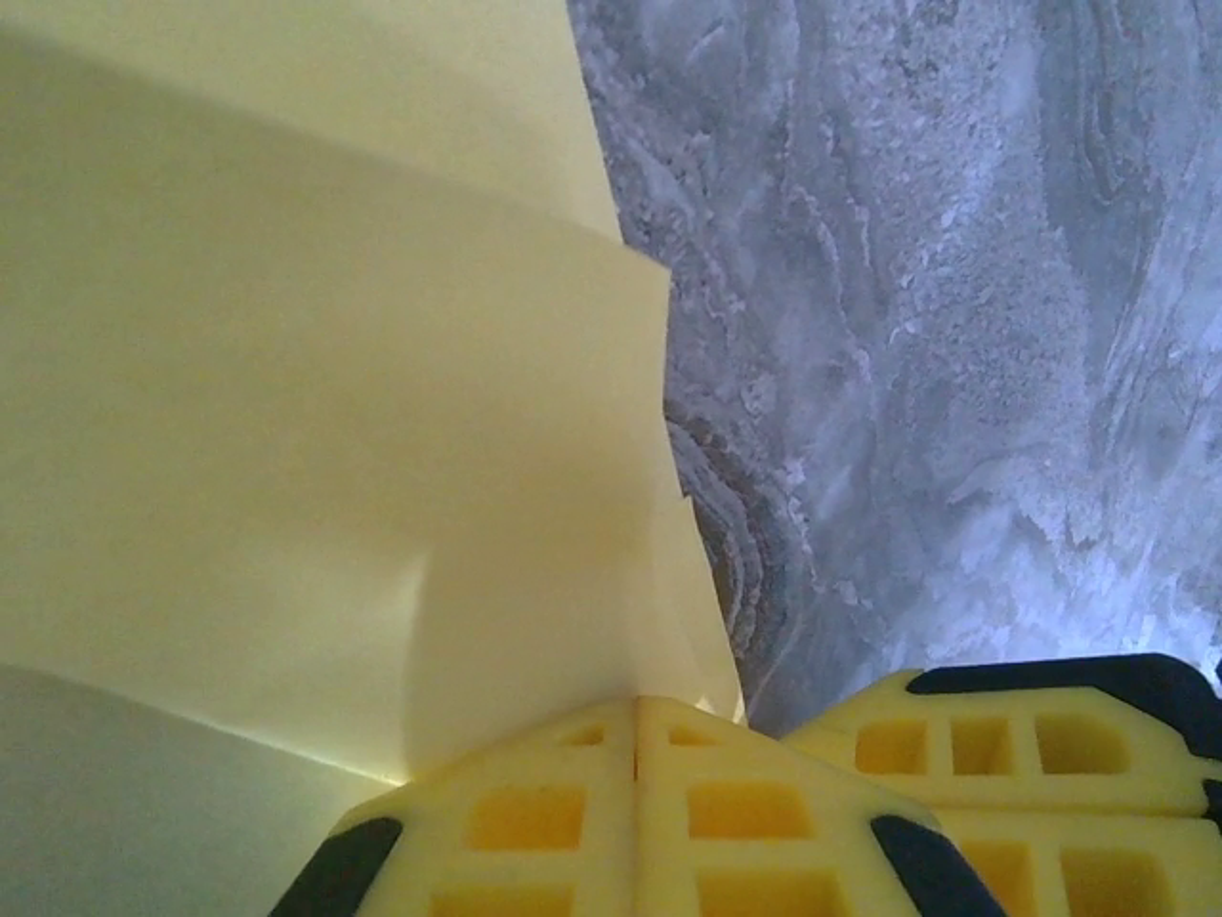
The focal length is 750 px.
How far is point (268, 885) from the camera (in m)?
0.066
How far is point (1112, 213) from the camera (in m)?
0.164
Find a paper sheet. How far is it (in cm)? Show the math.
Pixel: (337, 501)
Edges: (258, 740), (430, 176)
Size in pixels = sqrt((430 - 258)^2 + (740 - 176)^2) = 590 px
True size: about 4.8 cm
Distance = focal length * true size / size in pixels = 750 * 4.8 / 590 = 6.1 cm
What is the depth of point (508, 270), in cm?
6.5
